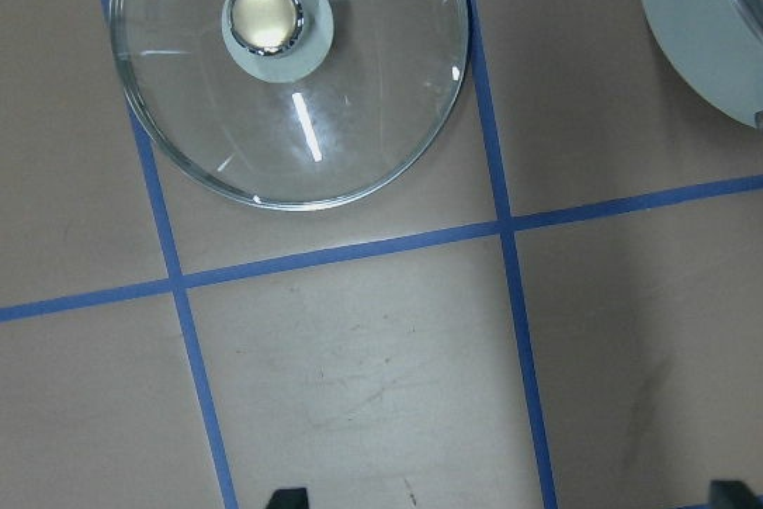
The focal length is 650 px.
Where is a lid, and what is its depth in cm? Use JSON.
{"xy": [291, 56], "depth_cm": 39.9}
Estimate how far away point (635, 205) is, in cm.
45.5
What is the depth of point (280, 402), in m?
0.48
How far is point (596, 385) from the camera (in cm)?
47.7
